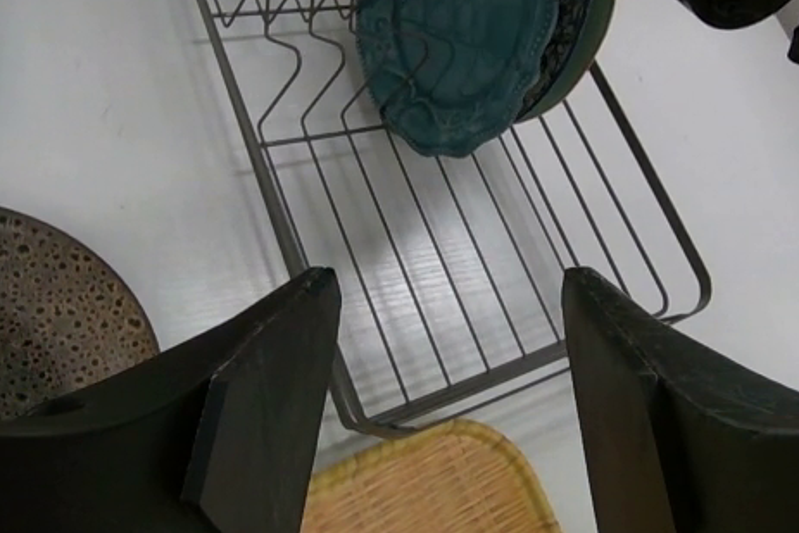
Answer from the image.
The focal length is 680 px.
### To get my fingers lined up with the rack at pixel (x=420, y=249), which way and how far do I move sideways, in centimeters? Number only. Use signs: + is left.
3.2

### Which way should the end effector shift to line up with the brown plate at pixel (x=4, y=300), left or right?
left

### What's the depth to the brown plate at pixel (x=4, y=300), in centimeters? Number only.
36.1

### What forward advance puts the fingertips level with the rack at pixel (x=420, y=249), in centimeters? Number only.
19.9

